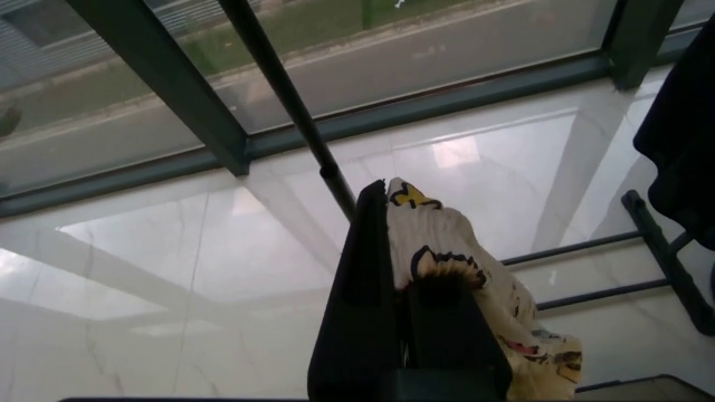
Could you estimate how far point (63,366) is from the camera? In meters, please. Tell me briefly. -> From the lens, point (63,366) is about 1.232 meters away.
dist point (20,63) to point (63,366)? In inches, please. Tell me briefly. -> The vector from point (20,63) to point (63,366) has a length of 38.9 inches.
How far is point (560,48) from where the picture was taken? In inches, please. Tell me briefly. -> The depth of point (560,48) is 48.7 inches.
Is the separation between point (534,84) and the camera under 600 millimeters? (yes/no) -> no
